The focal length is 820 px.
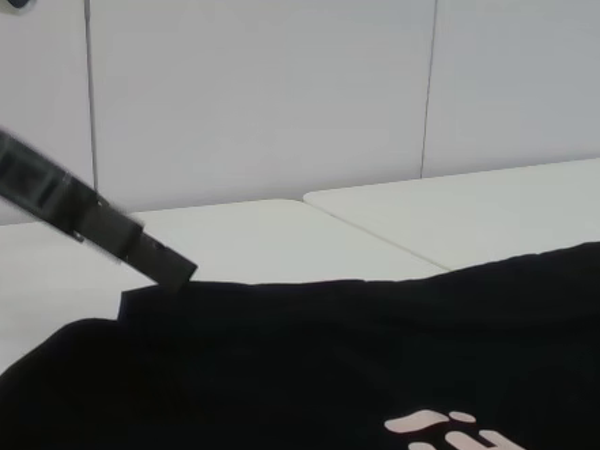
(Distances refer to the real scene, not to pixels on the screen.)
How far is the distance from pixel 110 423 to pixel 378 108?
60.2 cm

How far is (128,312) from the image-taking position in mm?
522

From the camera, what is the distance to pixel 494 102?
1015mm

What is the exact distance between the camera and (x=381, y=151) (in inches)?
37.60

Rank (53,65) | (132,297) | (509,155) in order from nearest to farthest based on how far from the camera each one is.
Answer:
(132,297), (53,65), (509,155)

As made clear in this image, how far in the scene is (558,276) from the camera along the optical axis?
2.102 ft

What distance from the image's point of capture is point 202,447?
15.44 inches

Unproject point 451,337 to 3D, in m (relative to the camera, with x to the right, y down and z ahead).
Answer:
(0.097, 0.072, 0.527)

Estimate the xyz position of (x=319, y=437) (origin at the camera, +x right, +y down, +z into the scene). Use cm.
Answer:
(0.9, 10.5, 40.5)

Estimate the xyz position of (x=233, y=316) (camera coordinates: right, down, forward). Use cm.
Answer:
(-4.3, 5.9, 53.3)

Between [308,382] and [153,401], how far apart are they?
0.086 m

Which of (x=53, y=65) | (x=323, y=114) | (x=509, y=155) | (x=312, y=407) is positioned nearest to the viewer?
(x=312, y=407)

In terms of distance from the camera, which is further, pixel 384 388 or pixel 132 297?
pixel 132 297

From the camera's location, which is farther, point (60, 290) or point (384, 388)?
point (60, 290)

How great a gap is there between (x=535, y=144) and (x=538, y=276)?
0.469 m

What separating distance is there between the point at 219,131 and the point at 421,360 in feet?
1.403

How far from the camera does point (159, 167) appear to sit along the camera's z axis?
829mm

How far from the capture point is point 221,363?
1.552 ft

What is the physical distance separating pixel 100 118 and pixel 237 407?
1.430 feet

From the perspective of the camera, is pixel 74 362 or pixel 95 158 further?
pixel 95 158

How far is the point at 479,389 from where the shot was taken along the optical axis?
0.462 m

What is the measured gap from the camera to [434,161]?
998 millimetres

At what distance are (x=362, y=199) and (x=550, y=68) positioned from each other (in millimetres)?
339
